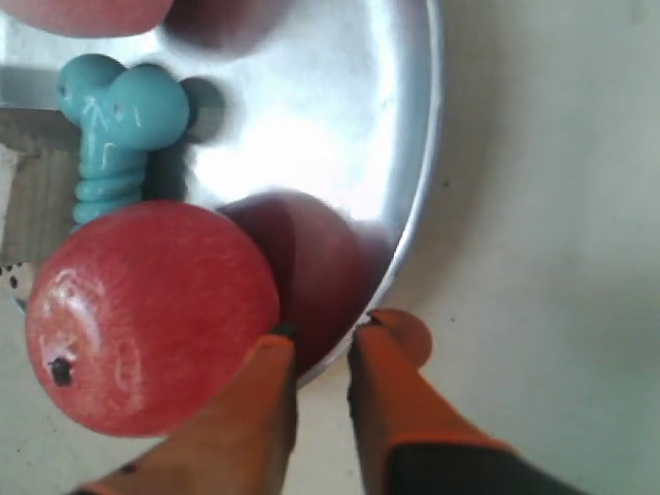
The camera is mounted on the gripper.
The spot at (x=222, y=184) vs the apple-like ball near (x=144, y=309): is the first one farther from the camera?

yes

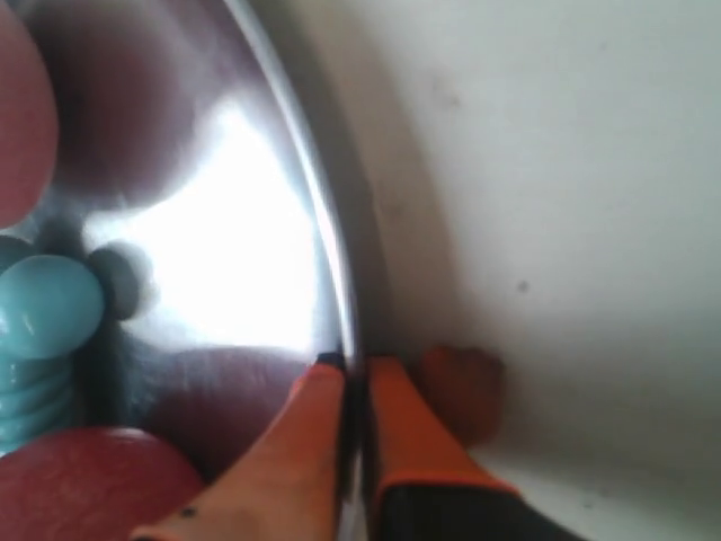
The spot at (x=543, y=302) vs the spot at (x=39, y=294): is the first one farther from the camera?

no

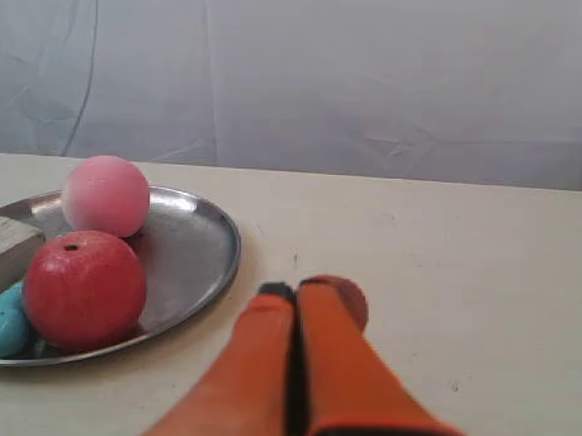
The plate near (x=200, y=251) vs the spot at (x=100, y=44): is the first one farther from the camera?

no

